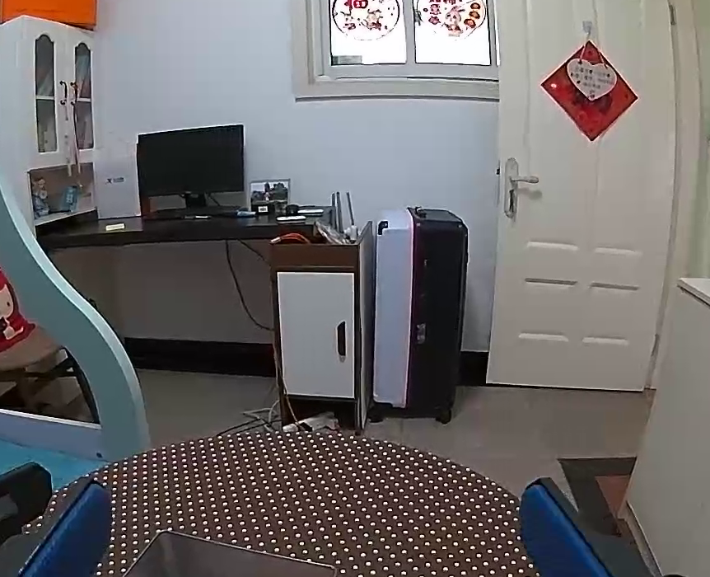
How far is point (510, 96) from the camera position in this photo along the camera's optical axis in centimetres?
194.5

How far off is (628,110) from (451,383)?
139.7cm

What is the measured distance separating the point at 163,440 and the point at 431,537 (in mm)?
1693

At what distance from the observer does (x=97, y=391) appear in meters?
0.88

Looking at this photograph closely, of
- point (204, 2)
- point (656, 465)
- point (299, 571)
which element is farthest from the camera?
point (204, 2)

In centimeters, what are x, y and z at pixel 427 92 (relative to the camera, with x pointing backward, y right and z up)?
(-209.3, 32.5, 85.5)

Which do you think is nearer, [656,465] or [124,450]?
[124,450]

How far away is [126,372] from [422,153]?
5.345 ft

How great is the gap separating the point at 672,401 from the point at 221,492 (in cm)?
115.1

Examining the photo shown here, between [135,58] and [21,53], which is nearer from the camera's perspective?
[21,53]

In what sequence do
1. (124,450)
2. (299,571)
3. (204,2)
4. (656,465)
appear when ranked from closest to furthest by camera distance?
(299,571) → (124,450) → (656,465) → (204,2)

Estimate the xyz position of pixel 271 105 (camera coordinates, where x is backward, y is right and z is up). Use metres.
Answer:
(-2.145, -0.357, 0.822)

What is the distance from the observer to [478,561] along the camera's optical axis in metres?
0.39

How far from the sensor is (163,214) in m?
2.17

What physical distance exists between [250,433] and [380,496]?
0.20m

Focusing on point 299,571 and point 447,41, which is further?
point 447,41

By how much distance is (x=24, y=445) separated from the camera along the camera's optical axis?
0.95 meters

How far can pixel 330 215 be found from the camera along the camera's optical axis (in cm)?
215.7

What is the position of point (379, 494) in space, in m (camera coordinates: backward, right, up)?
(-0.485, 0.027, -0.207)

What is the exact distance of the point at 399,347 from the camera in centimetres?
188.7

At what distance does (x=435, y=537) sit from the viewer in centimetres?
42.1

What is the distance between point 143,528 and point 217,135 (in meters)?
1.97

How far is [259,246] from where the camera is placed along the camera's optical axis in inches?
91.82
